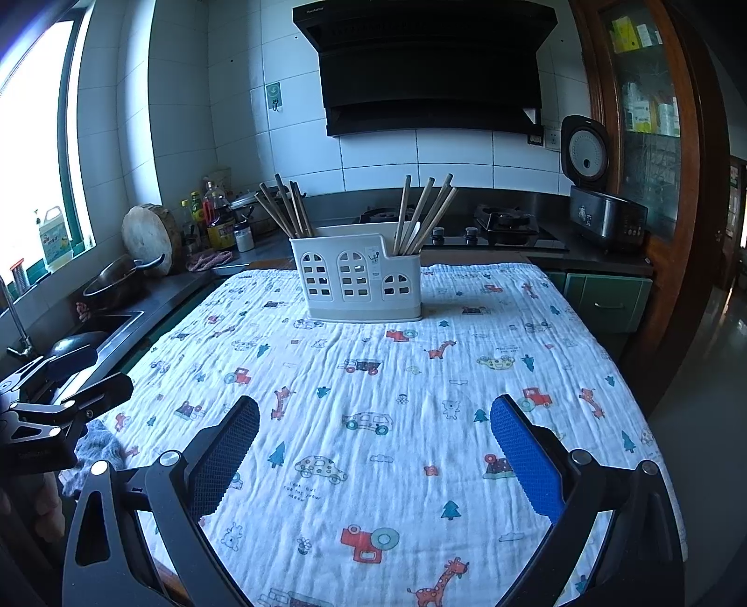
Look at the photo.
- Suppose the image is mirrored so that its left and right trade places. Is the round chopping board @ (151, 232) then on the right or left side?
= right
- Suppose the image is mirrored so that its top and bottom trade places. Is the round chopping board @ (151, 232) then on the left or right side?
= left
